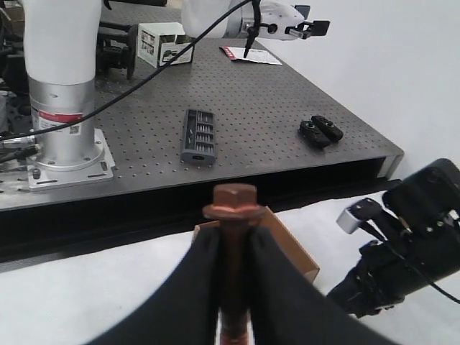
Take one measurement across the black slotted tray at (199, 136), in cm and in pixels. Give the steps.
Actual span ≈ 6.4 cm
Edges: (183, 136), (214, 139)
Span in the image = √((214 − 183)² + (139 − 136)²) = 31 px
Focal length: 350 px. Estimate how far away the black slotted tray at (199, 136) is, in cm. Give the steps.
Distance = focal length × actual span / span in the image = 350 × 6.4 / 31 = 72.3 cm
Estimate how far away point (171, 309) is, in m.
0.07
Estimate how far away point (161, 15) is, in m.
1.38
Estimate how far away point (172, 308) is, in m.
0.07
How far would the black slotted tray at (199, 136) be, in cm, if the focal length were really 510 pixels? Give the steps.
Distance = focal length × actual span / span in the image = 510 × 6.4 / 31 = 105.3 cm
